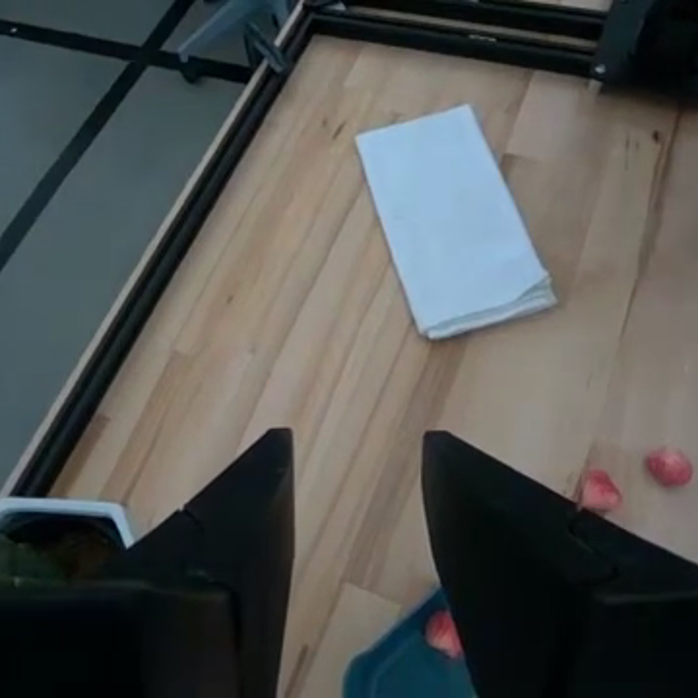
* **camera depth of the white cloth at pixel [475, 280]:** 53.0 centimeters
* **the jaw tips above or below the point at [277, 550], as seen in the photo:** above
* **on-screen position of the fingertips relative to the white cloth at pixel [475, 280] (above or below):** below
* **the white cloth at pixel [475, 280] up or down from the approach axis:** down
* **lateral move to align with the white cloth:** 13.6 centimeters right
